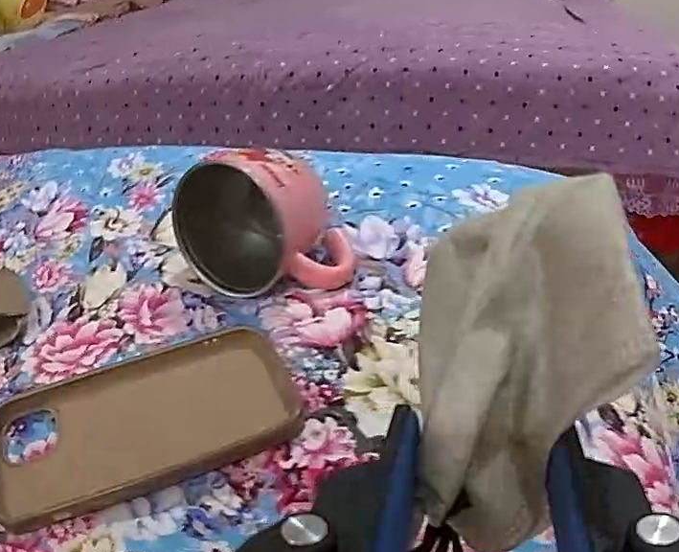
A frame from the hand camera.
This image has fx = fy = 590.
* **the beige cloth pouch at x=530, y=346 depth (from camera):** 11 cm.
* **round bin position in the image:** Not in the image.
